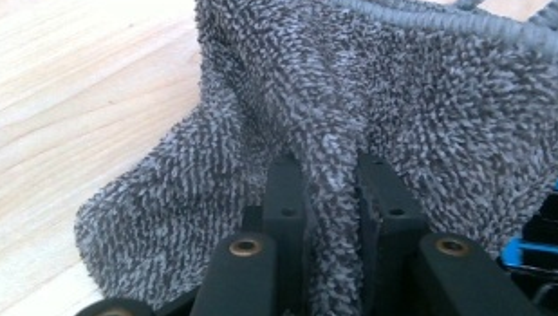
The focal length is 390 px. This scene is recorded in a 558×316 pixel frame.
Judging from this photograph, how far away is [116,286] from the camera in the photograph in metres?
0.101

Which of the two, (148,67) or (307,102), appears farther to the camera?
(148,67)

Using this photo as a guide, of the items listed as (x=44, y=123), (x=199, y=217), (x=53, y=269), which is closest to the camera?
(x=199, y=217)

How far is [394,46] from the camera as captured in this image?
116mm

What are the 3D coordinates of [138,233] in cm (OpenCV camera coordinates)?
(-3.6, 1.9, 10.0)

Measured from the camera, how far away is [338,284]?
0.079m

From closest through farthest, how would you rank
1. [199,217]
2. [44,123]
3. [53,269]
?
[199,217] → [53,269] → [44,123]

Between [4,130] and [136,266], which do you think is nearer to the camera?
[136,266]

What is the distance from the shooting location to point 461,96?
10.3cm

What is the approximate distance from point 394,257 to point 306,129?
0.037 metres

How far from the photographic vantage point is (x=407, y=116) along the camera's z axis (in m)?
0.103

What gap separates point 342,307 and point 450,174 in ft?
0.141

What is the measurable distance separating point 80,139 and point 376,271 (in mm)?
124

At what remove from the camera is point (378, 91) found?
0.357ft

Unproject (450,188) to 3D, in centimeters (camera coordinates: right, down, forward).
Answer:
(4.2, 0.7, 9.4)

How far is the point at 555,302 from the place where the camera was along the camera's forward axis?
3.35 inches

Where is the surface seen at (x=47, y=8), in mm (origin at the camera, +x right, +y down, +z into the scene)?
(-101, -65, 173)

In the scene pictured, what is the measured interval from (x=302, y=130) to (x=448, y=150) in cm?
3.7

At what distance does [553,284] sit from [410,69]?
65mm

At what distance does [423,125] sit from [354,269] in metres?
0.044

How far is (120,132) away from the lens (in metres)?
0.151

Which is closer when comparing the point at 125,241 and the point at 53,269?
the point at 125,241

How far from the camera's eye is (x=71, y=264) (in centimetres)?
13.3
